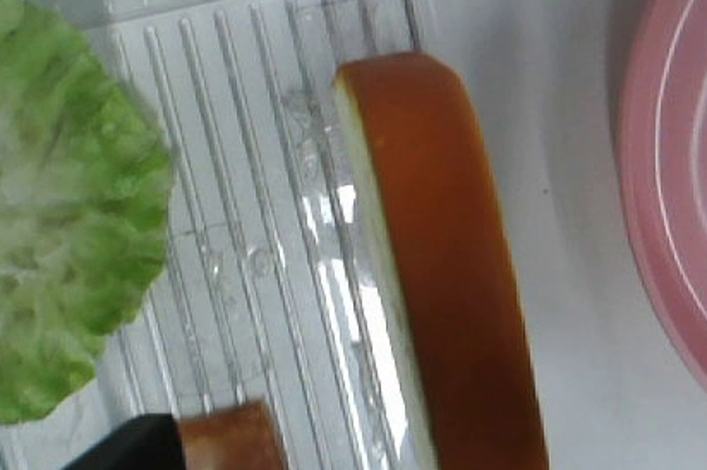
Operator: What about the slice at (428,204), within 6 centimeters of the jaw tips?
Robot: yes
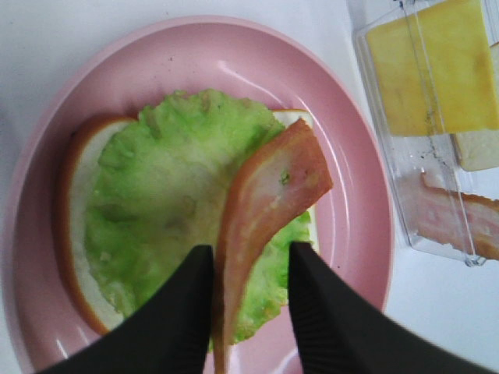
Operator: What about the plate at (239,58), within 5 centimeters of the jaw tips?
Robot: no
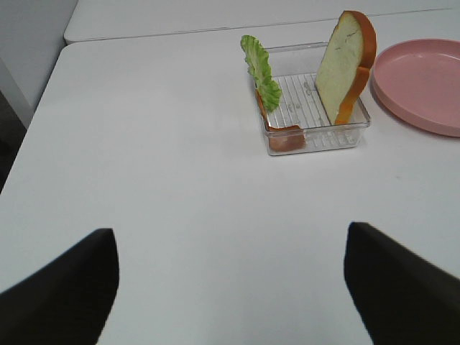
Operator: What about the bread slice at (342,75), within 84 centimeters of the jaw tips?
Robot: yes
